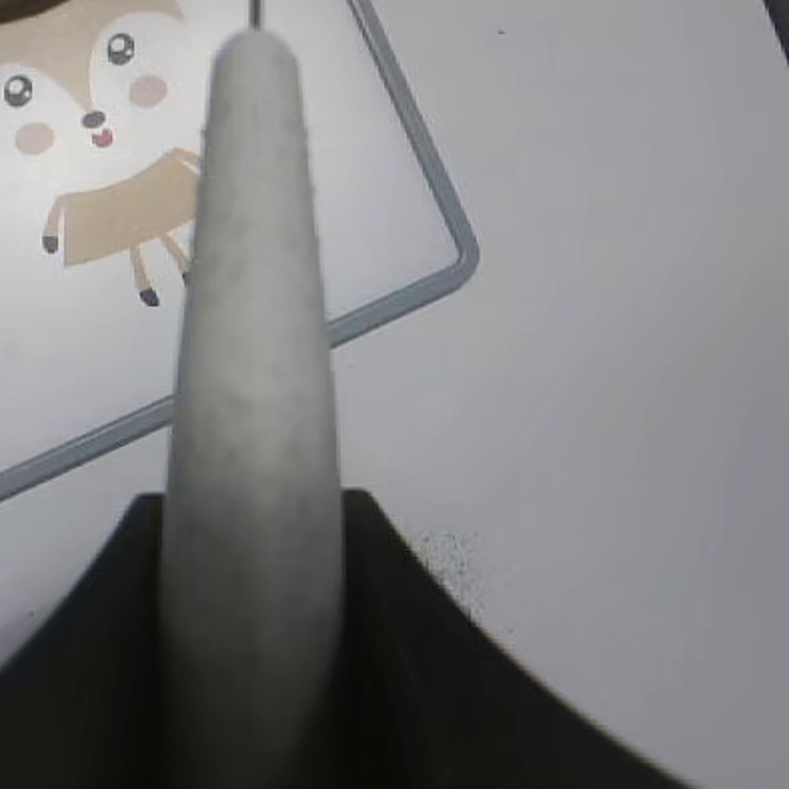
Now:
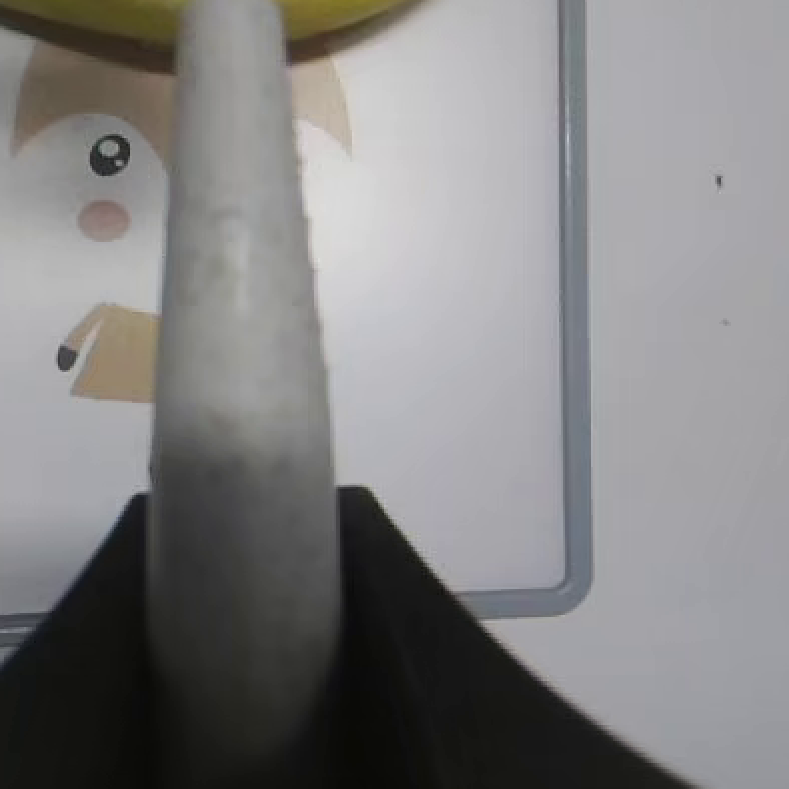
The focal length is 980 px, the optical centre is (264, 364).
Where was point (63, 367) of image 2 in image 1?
[50, 250]
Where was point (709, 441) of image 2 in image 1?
[517, 121]
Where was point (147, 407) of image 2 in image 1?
[119, 255]
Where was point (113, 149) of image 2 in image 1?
[18, 86]
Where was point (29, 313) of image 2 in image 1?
[10, 223]
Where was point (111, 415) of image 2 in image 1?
[97, 271]
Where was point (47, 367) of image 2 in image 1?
[37, 253]
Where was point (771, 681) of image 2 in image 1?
[627, 269]
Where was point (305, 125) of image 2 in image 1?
[143, 13]
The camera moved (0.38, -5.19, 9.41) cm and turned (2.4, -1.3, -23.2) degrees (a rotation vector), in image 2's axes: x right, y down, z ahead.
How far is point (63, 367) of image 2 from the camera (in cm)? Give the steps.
Match in image 1: (50, 250)
Lens distortion: small
Corrected for the turn = (50, 250) rotated by (-2.4, 1.3, 23.2) degrees = (127, 221)
Disparity in y = 221 - 367 = -146 px
Pixels from centre = 221 - 364 = -143 px
Depth = (focal length * move down - pixels from centre * move ahead) / disparity = (980 * (-5.19) - (-143) * 9.41) / (-146) = (-5086.2 - (-1345.63)) / (-146) = -3740.57 / (-146) = 25.6 cm
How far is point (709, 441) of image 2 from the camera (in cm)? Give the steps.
Match in image 1: (517, 121)
Lens distortion: small
Corrected for the turn = (517, 121) rotated by (-2.4, 1.3, 23.2) degrees = (606, 285)
Disparity in y = 285 - 441 = -156 px
Pixels from centre = 285 - 364 = -79 px
Depth = (focal length * move down - pixels from centre * move ahead) / disparity = (980 * (-5.19) - (-79) * 9.41) / (-156) = (-5086.2 - (-743.39)) / (-156) = -4342.81 / (-156) = 27.8 cm
